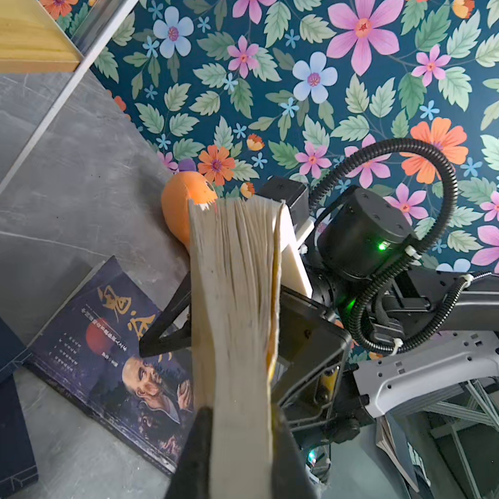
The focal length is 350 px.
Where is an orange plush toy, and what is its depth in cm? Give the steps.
Position in the image: (185, 187)
Edge pixels: (170, 230), (201, 175)
Size in the image = sqrt((201 - 170)**2 + (230 - 175)**2) = 63 px
Actual size ~ 10.5 cm
Depth = focal length * actual size / size in the image = 350 * 10.5 / 63 = 58.3 cm
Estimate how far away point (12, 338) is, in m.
0.311
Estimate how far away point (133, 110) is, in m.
0.795
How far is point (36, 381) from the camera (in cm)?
32.8
